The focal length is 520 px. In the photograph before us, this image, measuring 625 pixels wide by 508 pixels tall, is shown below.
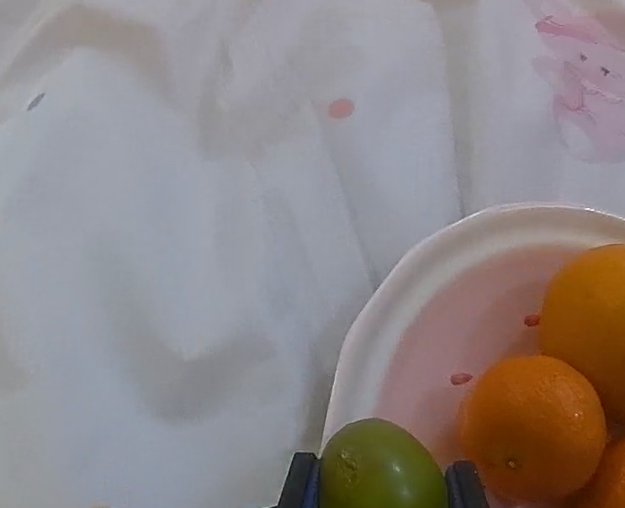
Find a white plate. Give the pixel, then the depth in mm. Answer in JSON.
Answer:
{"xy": [405, 275], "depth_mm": 160}

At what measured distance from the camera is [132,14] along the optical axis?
0.228 meters

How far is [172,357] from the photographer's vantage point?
0.499 feet

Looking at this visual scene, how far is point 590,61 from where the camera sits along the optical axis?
24.9 centimetres

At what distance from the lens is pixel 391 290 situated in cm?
15.7

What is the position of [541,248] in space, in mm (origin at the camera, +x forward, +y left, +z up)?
(176, -82, 4)

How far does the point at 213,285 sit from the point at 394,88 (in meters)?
0.118

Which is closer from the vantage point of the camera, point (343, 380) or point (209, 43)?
point (343, 380)

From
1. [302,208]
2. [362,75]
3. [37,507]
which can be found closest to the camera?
[37,507]

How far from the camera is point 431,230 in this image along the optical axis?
0.603 ft

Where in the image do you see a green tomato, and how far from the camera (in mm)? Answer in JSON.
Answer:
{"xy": [384, 498], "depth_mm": 98}

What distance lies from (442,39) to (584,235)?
4.88 inches

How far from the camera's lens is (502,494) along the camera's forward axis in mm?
130

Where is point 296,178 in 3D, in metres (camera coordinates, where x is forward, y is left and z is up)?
(0.192, 0.006, 0.028)

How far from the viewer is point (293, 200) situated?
187 mm

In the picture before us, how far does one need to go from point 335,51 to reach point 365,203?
0.290 feet

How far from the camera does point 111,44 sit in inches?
8.72

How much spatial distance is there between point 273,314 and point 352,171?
0.065 metres

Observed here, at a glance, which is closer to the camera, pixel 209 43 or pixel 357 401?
pixel 357 401

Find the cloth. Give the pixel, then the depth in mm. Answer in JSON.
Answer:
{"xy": [211, 182], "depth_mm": 193}
